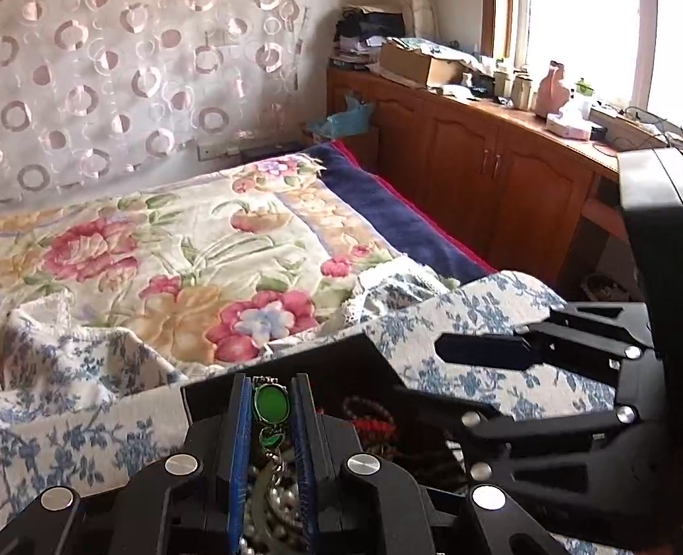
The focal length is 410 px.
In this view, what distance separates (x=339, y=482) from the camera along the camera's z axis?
0.078 m

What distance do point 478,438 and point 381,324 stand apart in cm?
22.7

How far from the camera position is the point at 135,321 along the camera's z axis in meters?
0.703

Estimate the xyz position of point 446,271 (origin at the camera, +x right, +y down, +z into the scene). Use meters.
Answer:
(0.245, -0.013, 0.922)

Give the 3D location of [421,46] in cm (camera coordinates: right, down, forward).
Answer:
(38.6, -99.5, 154.4)

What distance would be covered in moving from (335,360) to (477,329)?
16.7 centimetres

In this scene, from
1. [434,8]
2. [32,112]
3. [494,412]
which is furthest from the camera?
[434,8]

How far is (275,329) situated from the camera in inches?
28.33

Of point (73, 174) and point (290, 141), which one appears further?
point (290, 141)

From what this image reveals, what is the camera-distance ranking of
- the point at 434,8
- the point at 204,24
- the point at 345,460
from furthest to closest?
the point at 434,8 > the point at 204,24 > the point at 345,460

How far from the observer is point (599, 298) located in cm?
135.1

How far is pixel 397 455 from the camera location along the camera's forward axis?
9.28 inches

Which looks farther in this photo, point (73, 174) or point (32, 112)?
point (73, 174)

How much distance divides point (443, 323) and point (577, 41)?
173.3 cm

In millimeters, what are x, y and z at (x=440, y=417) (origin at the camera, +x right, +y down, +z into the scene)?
(43, 57, 159)

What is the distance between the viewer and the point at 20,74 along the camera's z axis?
3.848ft

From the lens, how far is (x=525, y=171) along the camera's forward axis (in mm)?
1284

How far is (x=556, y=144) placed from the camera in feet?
3.738

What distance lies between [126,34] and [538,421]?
6.423ft

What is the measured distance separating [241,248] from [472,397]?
2.444 feet

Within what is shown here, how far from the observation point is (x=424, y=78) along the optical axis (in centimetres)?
154.5

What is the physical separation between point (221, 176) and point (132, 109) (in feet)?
2.625

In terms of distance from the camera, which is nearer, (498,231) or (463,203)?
(498,231)
